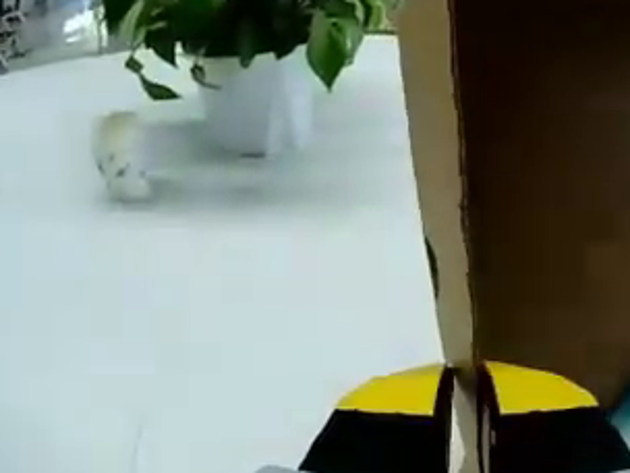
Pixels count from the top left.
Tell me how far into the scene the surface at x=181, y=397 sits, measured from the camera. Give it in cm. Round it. 28 centimeters
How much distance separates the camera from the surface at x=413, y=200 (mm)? 423 millimeters
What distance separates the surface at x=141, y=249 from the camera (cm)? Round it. 41 centimeters
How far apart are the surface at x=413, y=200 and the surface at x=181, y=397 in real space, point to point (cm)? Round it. 28 centimeters
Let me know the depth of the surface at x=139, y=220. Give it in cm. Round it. 44 centimeters
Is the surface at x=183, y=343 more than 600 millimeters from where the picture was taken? no
